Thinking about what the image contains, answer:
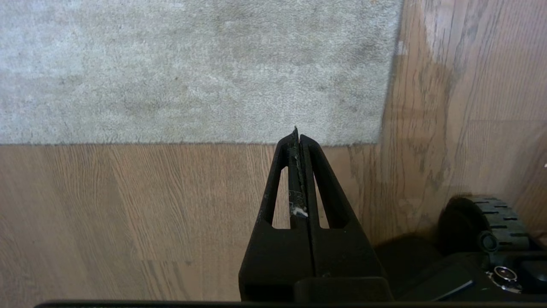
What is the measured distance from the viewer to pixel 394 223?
0.561 m

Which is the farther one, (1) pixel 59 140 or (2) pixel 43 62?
(1) pixel 59 140

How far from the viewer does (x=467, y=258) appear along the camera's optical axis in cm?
36.3

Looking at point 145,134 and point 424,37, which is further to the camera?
point 145,134

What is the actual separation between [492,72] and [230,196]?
0.488m

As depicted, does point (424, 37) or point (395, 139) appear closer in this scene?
point (424, 37)

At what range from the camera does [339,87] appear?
432mm

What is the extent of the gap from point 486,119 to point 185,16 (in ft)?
1.685

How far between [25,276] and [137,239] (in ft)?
1.058

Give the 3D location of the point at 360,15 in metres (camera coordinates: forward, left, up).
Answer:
(0.394, -0.122, 0.203)

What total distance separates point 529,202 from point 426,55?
368mm

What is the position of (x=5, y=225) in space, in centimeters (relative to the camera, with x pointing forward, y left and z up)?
(59.5, 58.2, -14.5)

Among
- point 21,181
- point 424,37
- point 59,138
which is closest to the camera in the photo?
point 424,37

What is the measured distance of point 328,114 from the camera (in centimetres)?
44.9

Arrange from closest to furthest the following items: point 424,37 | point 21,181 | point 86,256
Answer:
point 424,37 < point 21,181 < point 86,256

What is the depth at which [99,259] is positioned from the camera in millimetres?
626

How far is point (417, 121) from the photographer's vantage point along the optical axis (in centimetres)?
47.1

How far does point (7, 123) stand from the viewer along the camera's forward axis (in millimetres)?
488

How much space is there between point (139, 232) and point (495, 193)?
28.13 inches

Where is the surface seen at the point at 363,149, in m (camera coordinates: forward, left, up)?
(0.496, -0.157, 0.015)

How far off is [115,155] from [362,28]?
1.551ft

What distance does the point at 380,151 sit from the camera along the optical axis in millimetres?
496

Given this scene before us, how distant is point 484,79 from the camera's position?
17.29 inches
